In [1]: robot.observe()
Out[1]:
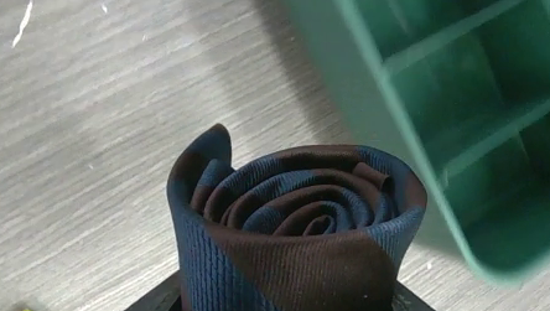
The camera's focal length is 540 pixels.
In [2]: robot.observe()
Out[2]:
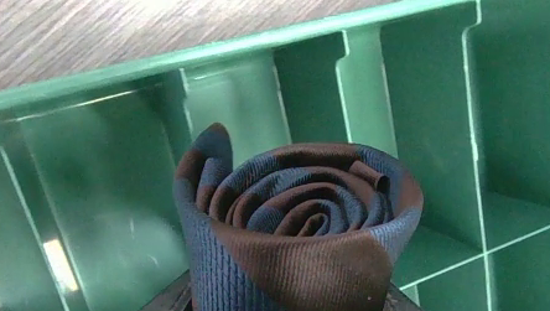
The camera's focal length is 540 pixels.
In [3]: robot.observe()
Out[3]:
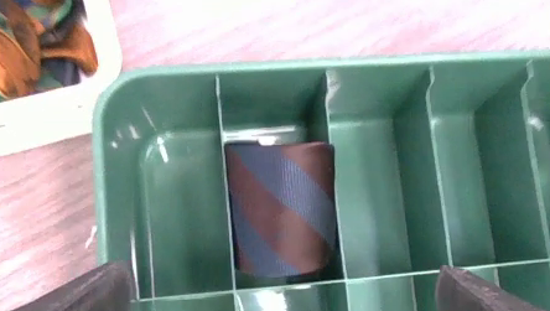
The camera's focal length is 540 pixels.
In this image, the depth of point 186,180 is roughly thirty-five centimetres.
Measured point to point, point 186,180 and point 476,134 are twenty-one centimetres apart.
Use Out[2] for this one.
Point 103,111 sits twenty-four centimetres from the camera.
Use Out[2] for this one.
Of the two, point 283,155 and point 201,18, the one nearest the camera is point 283,155.
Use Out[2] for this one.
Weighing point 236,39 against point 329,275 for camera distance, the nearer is point 329,275.
